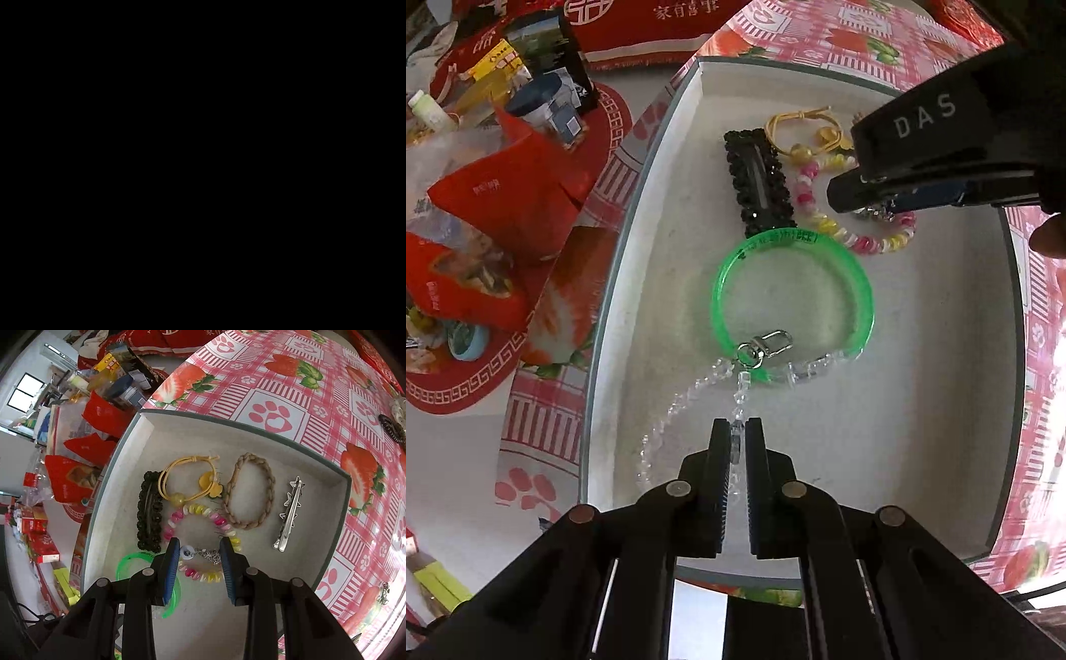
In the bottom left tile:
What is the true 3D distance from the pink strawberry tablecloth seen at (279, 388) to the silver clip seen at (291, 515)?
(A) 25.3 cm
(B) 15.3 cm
(B)
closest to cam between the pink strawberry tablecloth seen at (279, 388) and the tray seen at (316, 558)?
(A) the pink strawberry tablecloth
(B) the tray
(B)
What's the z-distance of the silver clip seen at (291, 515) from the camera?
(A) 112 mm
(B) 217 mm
(A)
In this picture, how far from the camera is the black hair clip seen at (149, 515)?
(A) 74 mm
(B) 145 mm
(B)
